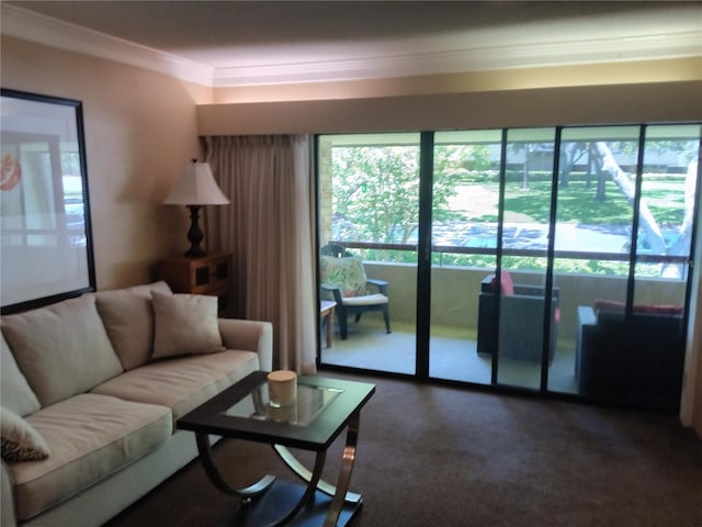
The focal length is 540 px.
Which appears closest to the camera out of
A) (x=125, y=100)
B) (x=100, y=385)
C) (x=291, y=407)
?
(x=291, y=407)

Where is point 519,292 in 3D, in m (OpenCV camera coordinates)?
(1.25, 0.22, 4.00)

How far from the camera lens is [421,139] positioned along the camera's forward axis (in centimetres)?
406

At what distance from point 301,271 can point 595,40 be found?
263 centimetres

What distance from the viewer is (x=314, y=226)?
4.43 metres

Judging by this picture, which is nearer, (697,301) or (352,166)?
(697,301)

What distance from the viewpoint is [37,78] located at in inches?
118

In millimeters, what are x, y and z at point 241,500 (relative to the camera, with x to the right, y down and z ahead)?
(-545, 1180, 2682)

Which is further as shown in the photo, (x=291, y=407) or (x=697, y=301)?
(x=697, y=301)

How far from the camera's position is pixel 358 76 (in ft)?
13.5

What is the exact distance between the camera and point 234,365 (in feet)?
10.8

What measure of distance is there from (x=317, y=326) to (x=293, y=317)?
30cm

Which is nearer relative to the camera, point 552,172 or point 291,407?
point 291,407

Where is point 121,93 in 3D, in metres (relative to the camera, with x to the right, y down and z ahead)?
(-1.53, -1.13, 3.58)

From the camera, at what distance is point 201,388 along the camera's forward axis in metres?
2.99

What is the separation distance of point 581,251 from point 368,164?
68.0 inches

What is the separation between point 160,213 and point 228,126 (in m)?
0.88

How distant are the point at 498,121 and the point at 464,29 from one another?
0.71 meters

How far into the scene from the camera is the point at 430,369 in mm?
4340

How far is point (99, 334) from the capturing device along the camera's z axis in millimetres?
3082

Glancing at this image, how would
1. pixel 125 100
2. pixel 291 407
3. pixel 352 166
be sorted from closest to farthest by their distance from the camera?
pixel 291 407 < pixel 125 100 < pixel 352 166

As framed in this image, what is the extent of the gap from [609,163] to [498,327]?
1404 mm

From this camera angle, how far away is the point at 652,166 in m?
3.57
